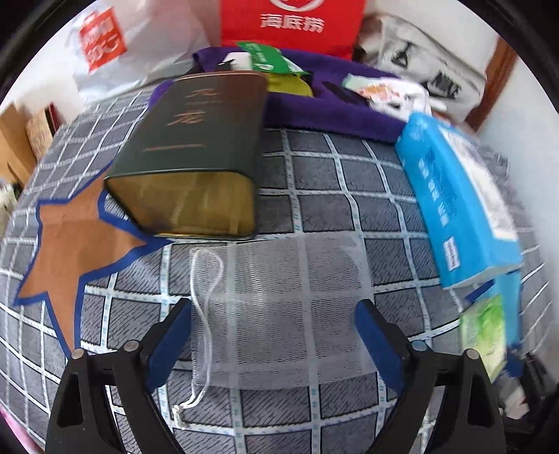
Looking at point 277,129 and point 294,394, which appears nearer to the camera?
point 294,394

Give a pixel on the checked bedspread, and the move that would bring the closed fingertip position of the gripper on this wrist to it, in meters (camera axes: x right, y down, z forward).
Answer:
[349, 182], offset (0.061, -0.085, 0.034)

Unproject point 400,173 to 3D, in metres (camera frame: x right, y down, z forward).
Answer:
(0.123, -0.069, 0.180)

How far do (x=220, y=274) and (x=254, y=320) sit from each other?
3.3cm

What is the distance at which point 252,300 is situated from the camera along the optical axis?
11.8 centimetres

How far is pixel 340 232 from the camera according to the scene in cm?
14.3

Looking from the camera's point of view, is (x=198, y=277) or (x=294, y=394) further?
(x=198, y=277)

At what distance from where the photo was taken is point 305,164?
0.17 m

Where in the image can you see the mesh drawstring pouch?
[280, 311]

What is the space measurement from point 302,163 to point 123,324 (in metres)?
0.18

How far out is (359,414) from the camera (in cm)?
9.1

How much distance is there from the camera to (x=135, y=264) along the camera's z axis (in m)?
0.12

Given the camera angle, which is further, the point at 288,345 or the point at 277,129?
the point at 277,129

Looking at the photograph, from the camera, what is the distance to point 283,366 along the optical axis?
10.3 cm

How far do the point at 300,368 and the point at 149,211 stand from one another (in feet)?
0.40

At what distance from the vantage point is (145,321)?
0.10 m

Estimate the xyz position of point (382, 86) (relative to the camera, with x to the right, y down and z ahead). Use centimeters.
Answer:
(15.1, -22.3, 21.8)

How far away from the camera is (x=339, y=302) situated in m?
0.12

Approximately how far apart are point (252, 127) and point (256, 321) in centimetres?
10.3
